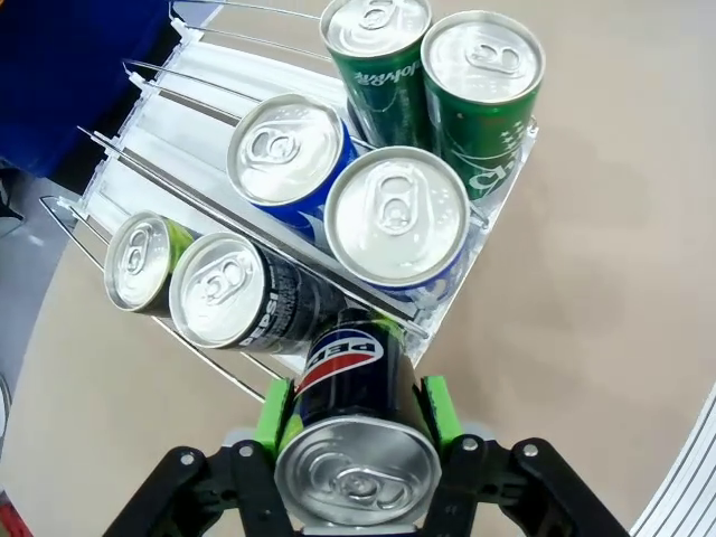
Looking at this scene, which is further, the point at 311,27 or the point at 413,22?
the point at 311,27

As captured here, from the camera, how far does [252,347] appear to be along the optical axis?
176 millimetres

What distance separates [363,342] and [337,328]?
0.086ft

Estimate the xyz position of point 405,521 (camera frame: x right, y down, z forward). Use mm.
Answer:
(15, 84, 116)

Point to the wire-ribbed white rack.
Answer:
[207, 83]

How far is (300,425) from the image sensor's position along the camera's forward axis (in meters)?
0.11

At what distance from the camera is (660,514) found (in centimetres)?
20.7

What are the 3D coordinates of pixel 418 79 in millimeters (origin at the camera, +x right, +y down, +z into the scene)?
(28, -91, 176)

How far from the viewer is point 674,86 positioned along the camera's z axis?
25.5 cm

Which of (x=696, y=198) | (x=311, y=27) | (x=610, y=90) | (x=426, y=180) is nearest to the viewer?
(x=426, y=180)

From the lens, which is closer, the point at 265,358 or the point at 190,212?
the point at 265,358

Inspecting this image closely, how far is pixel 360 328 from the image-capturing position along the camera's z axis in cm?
17.4

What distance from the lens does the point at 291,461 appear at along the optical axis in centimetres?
11.0

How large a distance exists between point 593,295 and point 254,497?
25.1 cm

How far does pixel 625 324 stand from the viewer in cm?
24.1

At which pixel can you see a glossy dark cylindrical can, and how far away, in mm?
[348,376], 133 mm

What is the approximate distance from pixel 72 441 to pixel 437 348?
1.270 ft

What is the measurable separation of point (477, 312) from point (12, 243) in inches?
96.93

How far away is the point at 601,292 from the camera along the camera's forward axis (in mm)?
249
